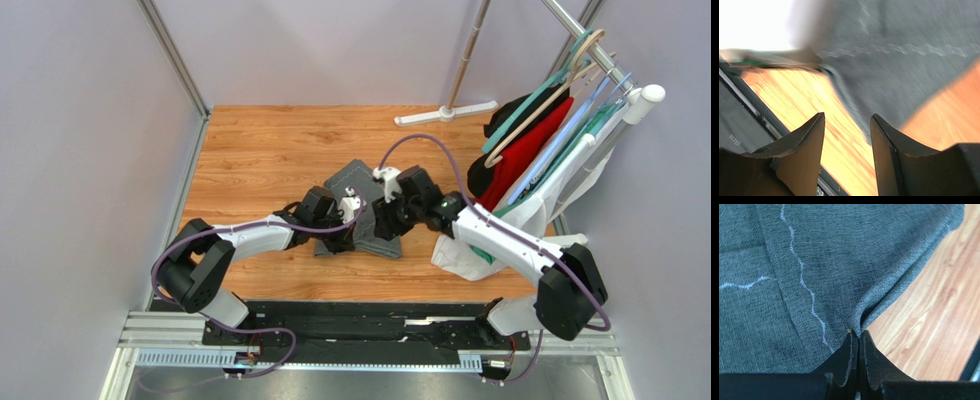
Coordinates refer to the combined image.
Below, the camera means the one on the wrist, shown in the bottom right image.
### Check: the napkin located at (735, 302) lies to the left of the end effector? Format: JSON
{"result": true}

